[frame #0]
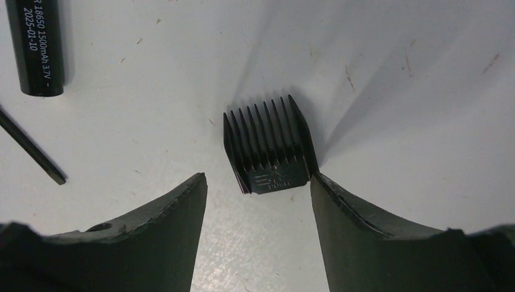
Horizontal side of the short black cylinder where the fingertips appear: right
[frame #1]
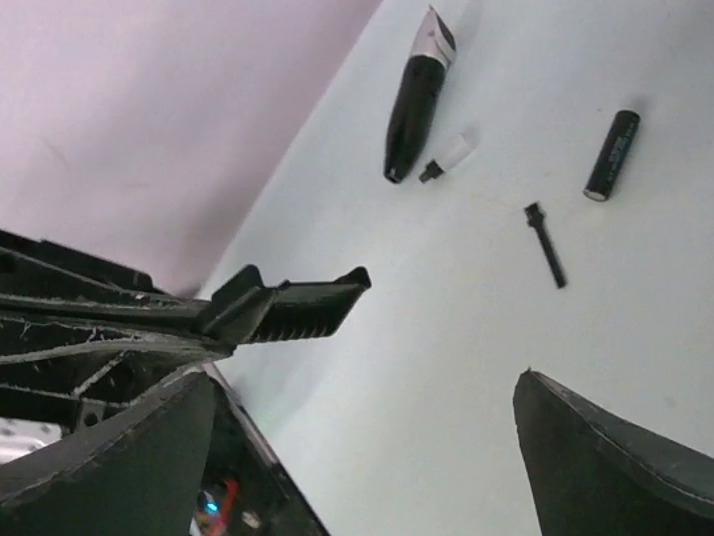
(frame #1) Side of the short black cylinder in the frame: right.
